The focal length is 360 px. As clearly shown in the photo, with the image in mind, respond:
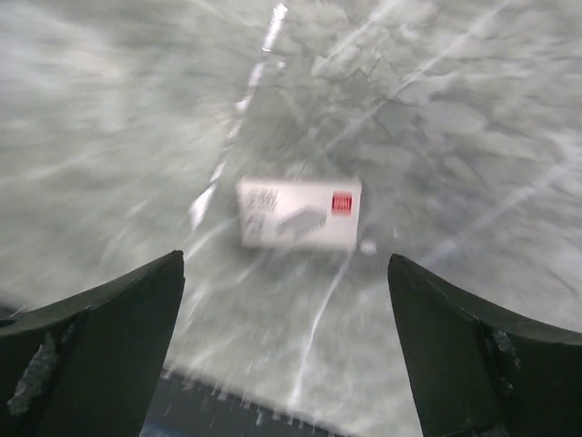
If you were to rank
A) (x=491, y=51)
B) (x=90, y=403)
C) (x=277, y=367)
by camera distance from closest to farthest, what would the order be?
(x=90, y=403)
(x=491, y=51)
(x=277, y=367)

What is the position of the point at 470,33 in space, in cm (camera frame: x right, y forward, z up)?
(6.9, 14.2, 7.3)

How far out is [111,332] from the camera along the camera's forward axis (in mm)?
92

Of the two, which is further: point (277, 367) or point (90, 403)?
point (277, 367)

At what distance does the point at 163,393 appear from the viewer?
23.8 cm

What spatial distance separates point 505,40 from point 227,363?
0.223 metres

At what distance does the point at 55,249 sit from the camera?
0.199 meters

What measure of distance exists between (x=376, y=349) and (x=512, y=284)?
83 millimetres

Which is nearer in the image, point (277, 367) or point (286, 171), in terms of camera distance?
point (286, 171)

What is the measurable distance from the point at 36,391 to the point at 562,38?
7.86 inches

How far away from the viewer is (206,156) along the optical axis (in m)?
0.170

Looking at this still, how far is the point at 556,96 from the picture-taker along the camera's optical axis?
0.488ft

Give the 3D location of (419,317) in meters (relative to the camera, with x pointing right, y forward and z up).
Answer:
(0.038, 0.110, -0.031)

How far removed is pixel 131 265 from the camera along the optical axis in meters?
0.199

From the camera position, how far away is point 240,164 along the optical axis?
6.71 inches

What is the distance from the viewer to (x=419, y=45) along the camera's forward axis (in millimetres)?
145

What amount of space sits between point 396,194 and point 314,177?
0.040 meters
